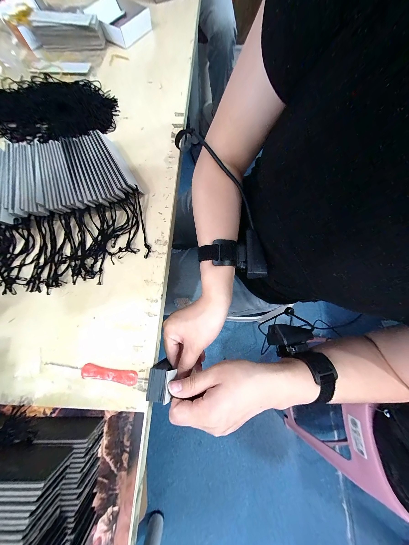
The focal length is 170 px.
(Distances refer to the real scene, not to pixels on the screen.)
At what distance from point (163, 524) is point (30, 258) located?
112.6cm

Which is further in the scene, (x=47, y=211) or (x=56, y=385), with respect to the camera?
(x=47, y=211)

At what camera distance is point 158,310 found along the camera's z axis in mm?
229

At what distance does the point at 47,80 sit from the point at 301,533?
5.448 feet

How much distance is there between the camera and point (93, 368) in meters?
0.206

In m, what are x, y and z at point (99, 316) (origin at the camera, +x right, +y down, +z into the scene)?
(-0.136, 0.057, 0.225)

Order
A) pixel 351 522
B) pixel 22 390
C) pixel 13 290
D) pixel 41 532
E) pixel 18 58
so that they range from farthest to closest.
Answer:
pixel 351 522 > pixel 18 58 > pixel 13 290 > pixel 22 390 > pixel 41 532

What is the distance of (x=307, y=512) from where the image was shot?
750 millimetres

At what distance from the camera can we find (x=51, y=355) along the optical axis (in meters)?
0.213

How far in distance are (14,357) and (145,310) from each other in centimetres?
16.4

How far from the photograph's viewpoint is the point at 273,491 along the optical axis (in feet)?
2.499

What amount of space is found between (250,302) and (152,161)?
0.341 meters

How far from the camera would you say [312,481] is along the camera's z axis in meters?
0.778

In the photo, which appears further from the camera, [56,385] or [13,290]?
[13,290]

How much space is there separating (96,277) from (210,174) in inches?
8.41

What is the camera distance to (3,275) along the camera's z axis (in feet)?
0.775

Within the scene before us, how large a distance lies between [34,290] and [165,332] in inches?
7.21

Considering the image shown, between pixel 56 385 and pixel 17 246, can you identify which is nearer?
pixel 56 385

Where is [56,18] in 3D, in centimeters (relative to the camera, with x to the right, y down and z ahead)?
(-29.9, -51.5, 35.3)

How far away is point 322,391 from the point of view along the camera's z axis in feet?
0.682

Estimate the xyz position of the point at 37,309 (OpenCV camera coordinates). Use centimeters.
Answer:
(-21.7, 4.8, 22.7)

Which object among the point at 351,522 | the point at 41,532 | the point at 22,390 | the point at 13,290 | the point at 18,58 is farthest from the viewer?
the point at 351,522

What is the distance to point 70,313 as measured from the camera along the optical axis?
0.741 ft
